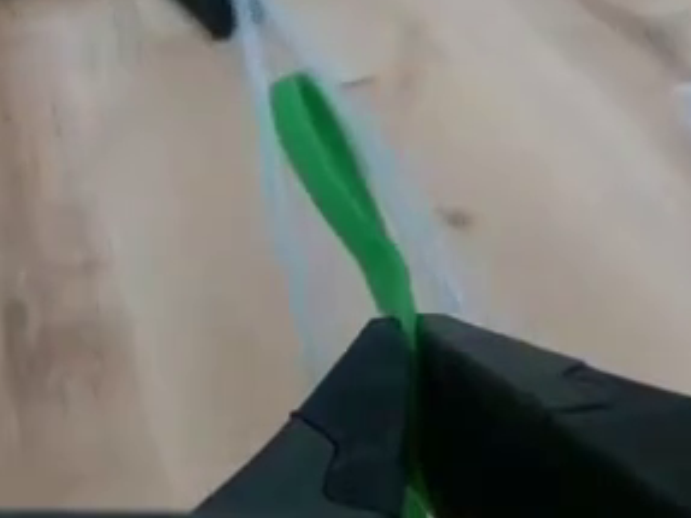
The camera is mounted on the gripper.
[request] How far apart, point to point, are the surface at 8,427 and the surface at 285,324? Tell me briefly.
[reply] The distance separating the surface at 8,427 and the surface at 285,324 is roughly 9.6 centimeters.
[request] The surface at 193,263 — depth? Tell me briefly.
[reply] From the lens, the surface at 193,263 is about 29.5 centimeters away.
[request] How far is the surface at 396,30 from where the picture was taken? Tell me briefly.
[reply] From the lens, the surface at 396,30 is about 38.6 centimeters away.
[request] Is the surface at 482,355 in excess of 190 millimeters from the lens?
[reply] No.
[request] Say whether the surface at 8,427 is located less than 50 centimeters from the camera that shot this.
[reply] Yes.
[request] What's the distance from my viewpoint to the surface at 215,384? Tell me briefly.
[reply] The distance from the camera to the surface at 215,384 is 26.2 centimeters.
